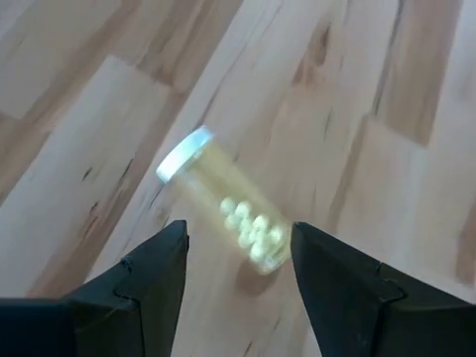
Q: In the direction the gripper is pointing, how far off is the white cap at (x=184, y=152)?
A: 3.5 cm
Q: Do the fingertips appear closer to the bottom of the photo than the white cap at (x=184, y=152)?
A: yes
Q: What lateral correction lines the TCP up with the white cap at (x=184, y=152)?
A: left: 2.3 cm
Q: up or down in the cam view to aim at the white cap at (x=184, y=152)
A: up
